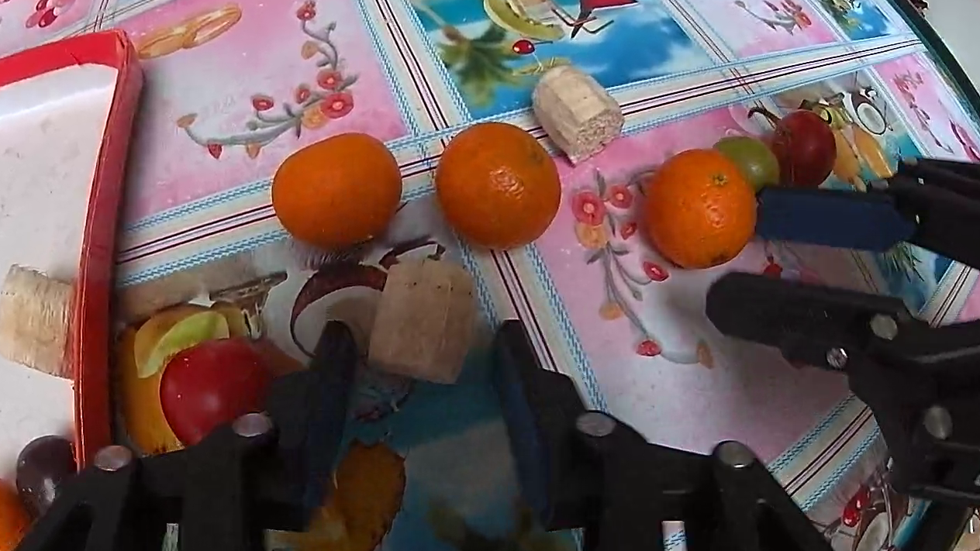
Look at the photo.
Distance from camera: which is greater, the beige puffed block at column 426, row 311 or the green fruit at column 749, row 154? the green fruit
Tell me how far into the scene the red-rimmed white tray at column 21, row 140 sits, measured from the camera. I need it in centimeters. around 15.5 cm
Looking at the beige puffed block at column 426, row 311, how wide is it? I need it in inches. around 0.9 in
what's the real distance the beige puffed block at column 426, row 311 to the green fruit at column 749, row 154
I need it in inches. around 4.7 in
